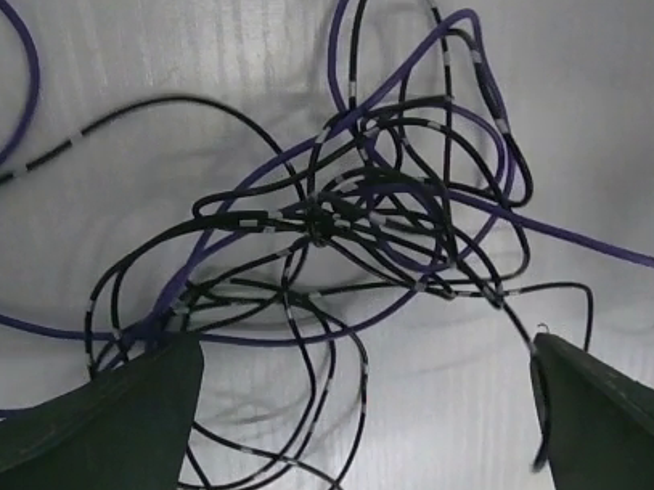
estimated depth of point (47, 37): 5 inches
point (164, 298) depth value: 6 inches
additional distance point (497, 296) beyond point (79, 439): 4 inches
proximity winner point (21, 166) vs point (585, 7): point (21, 166)
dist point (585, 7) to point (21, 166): 5 inches
